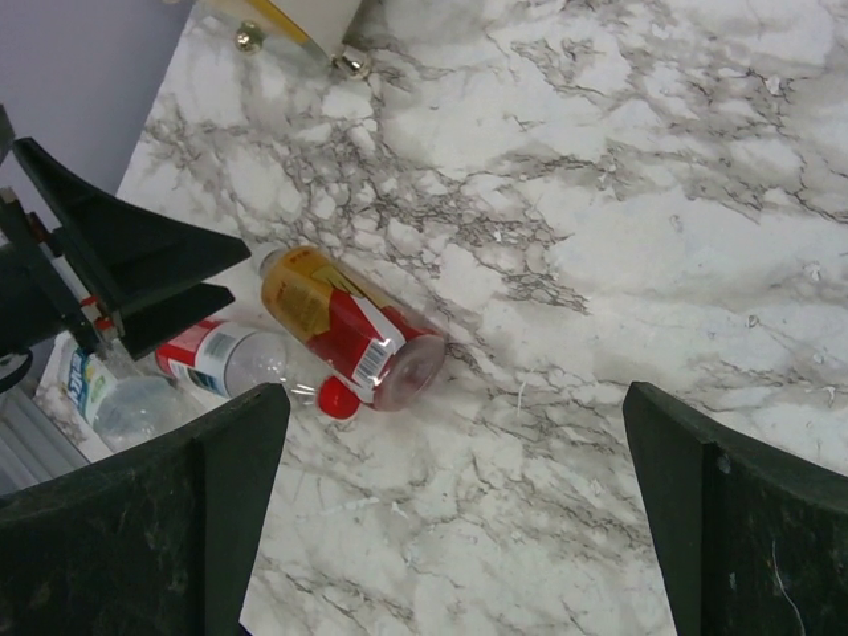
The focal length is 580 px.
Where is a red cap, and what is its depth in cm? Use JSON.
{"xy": [339, 403], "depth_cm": 42.7}
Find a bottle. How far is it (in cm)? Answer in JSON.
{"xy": [378, 343], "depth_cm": 38.8}
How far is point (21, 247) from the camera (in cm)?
29.6
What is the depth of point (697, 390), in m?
0.362
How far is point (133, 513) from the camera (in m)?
0.083
